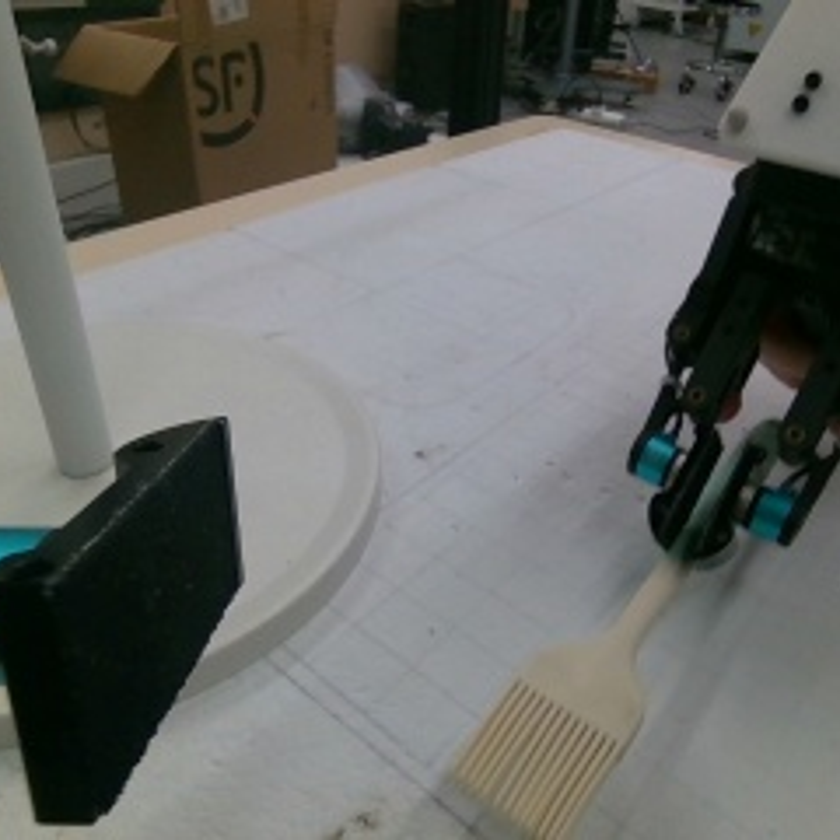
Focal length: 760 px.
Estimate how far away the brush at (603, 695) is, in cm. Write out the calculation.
True span ≈ 2.9 cm
Endpoints: (542, 654), (638, 719)
Span in the image = sqrt((638 - 542)^2 + (719 - 654)^2) = 116 px
Depth = focal length * true span / span in the image = 760 * 2.9 / 116 = 19.0 cm
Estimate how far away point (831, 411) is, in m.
0.228
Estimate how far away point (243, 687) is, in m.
0.214
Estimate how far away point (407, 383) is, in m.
0.350
